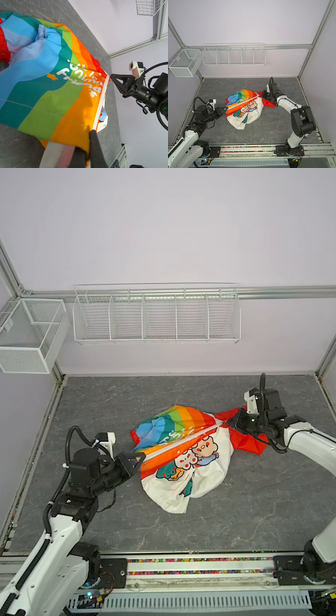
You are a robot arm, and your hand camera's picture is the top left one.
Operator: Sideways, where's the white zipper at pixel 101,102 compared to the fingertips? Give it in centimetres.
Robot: right by 2.3
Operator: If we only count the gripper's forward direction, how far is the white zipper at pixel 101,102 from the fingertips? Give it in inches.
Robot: 1.7
